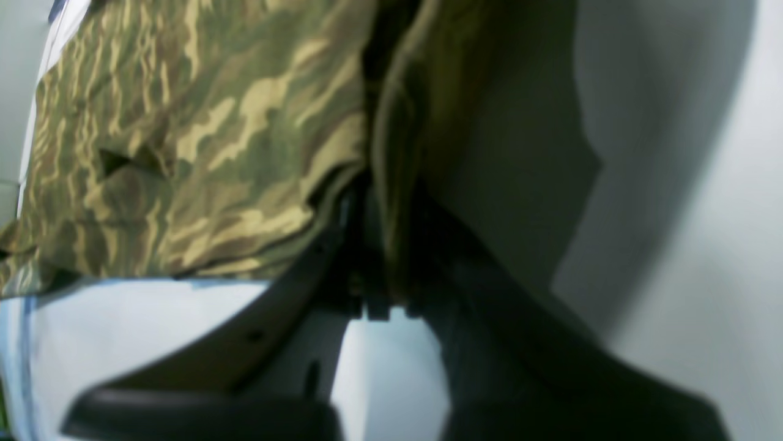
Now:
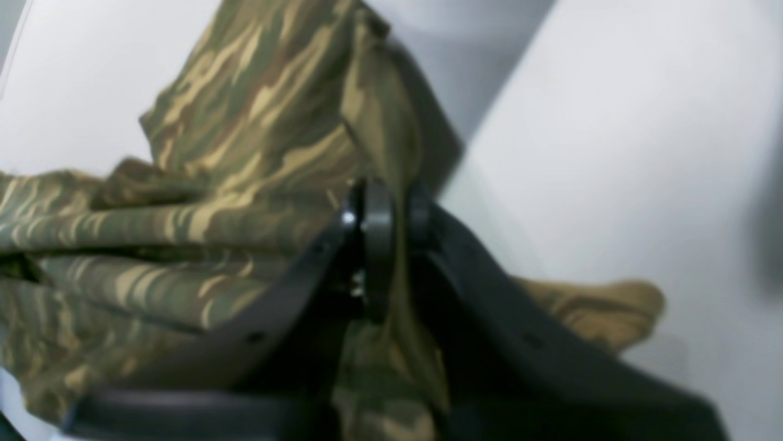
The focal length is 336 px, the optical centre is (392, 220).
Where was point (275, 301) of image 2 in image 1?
on the gripper
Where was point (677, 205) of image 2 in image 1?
out of view
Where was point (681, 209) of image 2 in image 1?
out of view
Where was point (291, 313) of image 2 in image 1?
on the gripper
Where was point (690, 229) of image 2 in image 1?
out of view
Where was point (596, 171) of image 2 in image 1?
out of view
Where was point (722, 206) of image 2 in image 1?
out of view
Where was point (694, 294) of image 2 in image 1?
out of view
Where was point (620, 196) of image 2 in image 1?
out of view
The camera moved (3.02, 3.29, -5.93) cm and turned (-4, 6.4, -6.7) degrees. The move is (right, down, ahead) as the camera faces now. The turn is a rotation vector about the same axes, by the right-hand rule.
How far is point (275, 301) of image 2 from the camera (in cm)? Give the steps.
Same point in image 1: it moves with the camera, so can't triangulate
Estimated depth ≈ 6.9 cm
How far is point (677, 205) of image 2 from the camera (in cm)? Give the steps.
Same point in image 1: out of view, so can't triangulate
Estimated depth ≈ 13.8 cm
